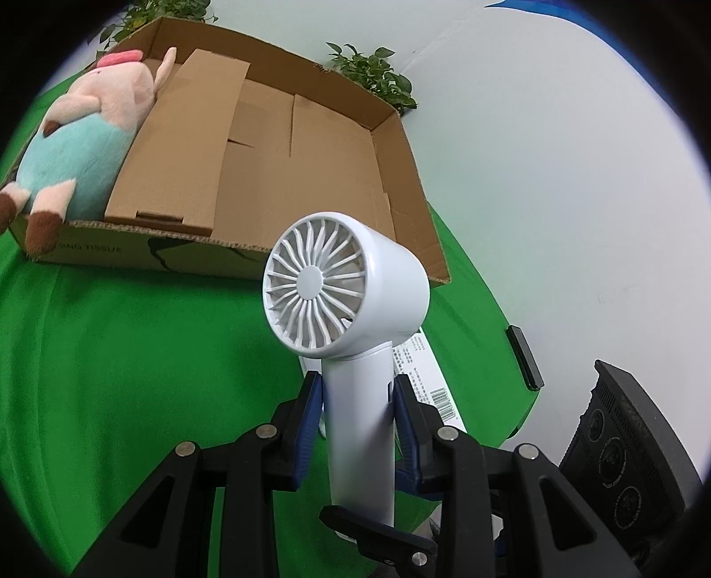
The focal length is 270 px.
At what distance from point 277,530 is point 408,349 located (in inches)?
7.70

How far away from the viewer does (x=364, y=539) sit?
80 mm

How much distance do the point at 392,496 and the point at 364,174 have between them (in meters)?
0.419

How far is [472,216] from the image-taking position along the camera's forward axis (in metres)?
0.754

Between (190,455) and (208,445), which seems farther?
(208,445)

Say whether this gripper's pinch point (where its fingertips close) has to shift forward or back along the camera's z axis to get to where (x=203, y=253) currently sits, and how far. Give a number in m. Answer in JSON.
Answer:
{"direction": "forward", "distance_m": 0.033}

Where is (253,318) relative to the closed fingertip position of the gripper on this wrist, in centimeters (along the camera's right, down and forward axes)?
(-8.7, -2.5, 8.8)

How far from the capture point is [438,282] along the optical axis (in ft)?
1.026

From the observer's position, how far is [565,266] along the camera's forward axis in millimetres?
547

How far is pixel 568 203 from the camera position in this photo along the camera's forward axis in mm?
524

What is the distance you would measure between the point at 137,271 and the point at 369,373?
19.7 cm

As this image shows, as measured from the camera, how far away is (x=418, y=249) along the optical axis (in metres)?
0.367

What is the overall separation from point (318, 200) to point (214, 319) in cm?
19.8

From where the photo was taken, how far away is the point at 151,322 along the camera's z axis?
0.158 m

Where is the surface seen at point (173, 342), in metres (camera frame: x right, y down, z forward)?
(-0.132, 0.026, 0.164)

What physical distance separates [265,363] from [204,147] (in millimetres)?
180

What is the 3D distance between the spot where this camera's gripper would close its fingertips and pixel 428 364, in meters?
0.151

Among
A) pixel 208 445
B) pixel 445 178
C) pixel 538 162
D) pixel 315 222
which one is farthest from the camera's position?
pixel 445 178

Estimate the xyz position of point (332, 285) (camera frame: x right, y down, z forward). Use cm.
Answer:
(-0.9, -0.8, 10.0)

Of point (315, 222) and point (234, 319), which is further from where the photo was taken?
point (234, 319)

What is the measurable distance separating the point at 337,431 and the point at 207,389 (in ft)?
0.369

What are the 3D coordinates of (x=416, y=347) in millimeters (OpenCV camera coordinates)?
(59, 41, 267)

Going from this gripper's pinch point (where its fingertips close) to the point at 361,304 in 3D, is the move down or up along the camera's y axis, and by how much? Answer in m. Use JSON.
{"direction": "up", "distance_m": 0.036}

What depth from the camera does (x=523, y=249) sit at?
63.6 cm

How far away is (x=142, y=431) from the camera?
0.118 m

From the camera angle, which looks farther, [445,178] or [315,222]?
[445,178]

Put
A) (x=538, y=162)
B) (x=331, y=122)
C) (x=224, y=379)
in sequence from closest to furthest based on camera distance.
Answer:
1. (x=224, y=379)
2. (x=331, y=122)
3. (x=538, y=162)
